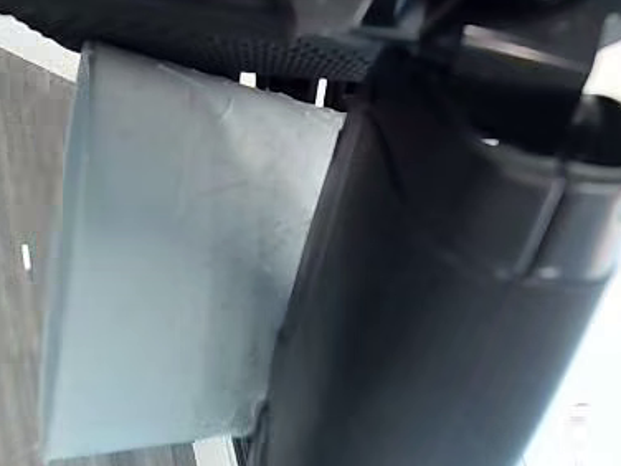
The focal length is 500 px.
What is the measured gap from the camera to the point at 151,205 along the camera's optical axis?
3.37 inches

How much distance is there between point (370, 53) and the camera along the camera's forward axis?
0.067 meters

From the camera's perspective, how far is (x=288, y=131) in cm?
9.5

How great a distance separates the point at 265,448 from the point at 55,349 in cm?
3.8

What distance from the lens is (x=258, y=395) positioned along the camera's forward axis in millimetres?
96

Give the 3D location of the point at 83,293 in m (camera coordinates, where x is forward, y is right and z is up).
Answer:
(0.082, -0.037, -0.010)

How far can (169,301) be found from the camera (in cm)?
8.9

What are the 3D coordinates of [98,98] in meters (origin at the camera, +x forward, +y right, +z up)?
(0.081, -0.035, 0.022)

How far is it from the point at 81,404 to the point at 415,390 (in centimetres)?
5.7

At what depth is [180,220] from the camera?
0.289 feet

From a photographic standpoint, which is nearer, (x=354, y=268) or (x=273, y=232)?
(x=354, y=268)

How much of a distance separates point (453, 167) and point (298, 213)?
46 mm

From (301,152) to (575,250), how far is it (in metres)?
0.054

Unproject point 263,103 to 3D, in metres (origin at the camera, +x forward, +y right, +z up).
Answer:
(0.095, -0.009, 0.025)

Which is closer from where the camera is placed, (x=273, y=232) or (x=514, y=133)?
(x=514, y=133)

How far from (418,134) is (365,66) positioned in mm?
27

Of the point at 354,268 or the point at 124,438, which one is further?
the point at 124,438

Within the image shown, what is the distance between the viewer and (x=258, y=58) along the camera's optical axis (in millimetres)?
81

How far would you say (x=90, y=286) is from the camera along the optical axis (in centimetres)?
8.3

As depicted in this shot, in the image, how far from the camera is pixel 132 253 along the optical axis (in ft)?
0.280

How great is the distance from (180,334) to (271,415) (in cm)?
2.1
